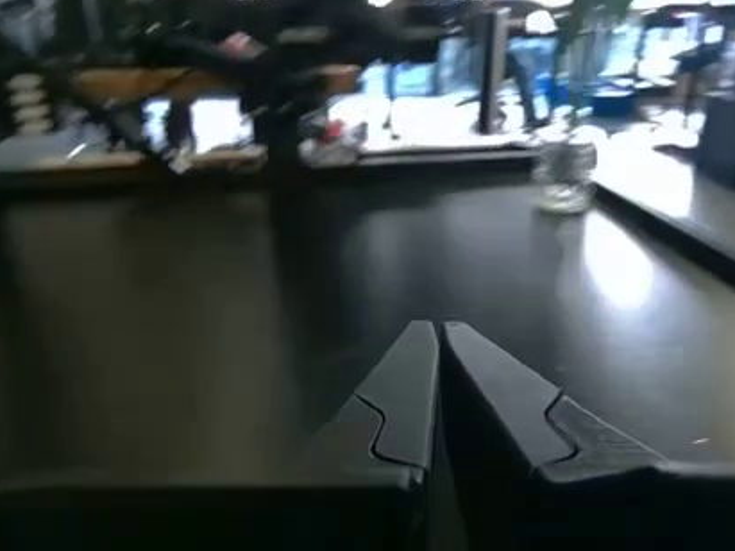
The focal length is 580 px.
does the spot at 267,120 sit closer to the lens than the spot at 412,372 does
no

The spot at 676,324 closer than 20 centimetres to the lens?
no

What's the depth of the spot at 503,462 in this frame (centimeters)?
7 centimetres

